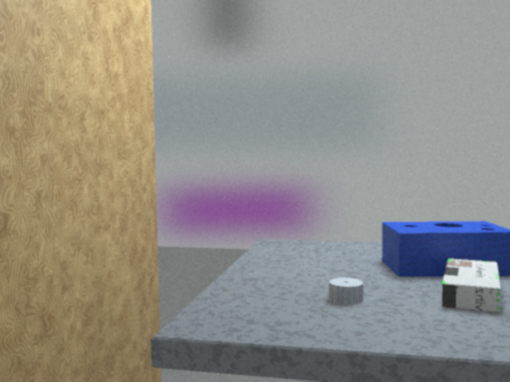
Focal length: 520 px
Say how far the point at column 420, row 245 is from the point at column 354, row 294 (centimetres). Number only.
16.1

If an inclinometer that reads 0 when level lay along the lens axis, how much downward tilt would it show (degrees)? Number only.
5

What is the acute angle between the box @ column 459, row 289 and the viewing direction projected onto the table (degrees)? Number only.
23

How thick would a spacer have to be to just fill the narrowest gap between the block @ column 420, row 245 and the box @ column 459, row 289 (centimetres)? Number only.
1.0

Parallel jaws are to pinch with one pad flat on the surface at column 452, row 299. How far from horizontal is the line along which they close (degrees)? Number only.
0

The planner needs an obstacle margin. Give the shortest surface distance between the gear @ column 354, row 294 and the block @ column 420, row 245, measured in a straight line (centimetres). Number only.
10.9

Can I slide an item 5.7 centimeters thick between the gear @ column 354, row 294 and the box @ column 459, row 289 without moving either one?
Yep

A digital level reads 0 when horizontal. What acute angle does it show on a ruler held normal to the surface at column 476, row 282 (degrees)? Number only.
89

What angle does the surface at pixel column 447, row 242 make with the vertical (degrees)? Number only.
0

